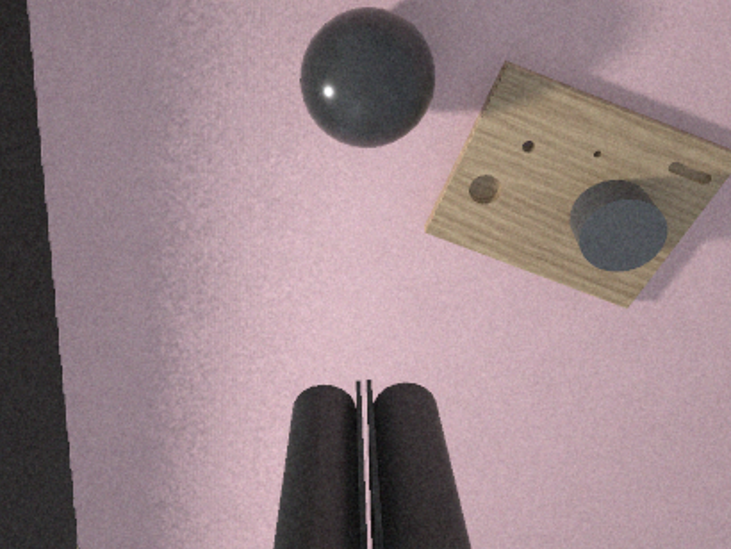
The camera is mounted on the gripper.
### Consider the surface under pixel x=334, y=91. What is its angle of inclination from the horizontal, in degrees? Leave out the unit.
22

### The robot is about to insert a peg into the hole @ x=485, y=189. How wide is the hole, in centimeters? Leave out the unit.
1.8

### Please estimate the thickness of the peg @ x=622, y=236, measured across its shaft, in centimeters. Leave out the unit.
4.3

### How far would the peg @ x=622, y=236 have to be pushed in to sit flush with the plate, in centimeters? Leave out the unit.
2.6

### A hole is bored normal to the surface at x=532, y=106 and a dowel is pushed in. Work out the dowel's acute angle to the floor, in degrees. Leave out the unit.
90

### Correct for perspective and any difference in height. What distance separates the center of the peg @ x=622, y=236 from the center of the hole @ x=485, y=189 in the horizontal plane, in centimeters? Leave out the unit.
7.1

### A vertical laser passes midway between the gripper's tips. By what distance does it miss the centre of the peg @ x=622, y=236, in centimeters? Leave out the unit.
14.2

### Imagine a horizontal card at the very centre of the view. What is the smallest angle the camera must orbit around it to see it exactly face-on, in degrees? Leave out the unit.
32

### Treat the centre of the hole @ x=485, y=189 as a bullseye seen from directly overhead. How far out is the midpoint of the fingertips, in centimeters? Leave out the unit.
8.5

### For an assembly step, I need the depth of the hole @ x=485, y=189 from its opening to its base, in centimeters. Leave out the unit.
0.9

